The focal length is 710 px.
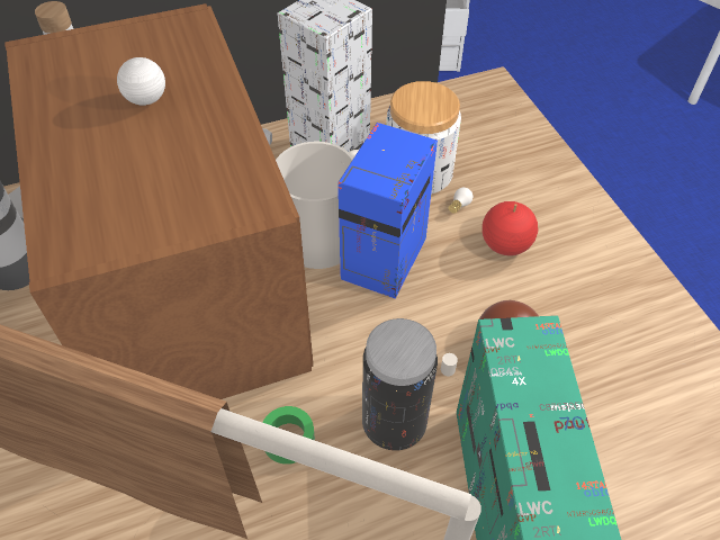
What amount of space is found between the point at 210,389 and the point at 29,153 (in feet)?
0.864

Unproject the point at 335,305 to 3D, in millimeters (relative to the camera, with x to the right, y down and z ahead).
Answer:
(-26, 38, 768)

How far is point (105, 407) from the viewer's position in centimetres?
32.4

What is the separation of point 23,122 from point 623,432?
2.011 feet

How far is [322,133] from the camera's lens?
0.824 m

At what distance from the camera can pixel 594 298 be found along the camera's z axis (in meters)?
0.775

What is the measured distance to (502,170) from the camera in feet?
2.943

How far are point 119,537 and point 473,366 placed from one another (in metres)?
0.339

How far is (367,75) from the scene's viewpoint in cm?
81.1

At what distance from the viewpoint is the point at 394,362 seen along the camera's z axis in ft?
1.857

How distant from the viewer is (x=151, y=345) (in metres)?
0.594

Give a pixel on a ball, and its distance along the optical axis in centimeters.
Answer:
[141,81], 59.5 centimeters

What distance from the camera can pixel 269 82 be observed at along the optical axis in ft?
3.827

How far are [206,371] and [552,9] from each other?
2.425 m

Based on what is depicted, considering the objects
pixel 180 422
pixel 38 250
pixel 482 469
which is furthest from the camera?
pixel 482 469

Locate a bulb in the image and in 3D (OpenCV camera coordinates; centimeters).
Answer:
[460, 199], at (11.9, -8.3, 84.1)

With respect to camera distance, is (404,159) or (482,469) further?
(404,159)

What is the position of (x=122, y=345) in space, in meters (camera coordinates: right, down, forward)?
(-0.194, 0.062, 0.580)

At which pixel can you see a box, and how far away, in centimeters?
(327, 71), 74.8 centimeters

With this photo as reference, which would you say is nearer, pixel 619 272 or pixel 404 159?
pixel 404 159
